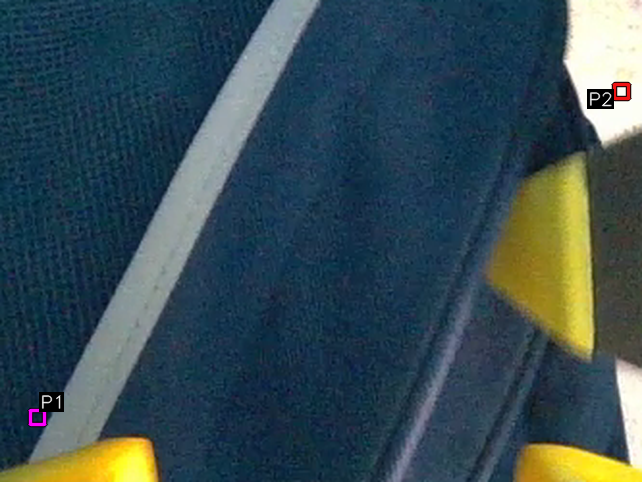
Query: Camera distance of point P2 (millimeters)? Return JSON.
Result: {"answer_mm": 365}
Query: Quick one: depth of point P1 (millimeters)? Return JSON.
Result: {"answer_mm": 156}
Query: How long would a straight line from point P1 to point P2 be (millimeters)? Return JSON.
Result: {"answer_mm": 313}
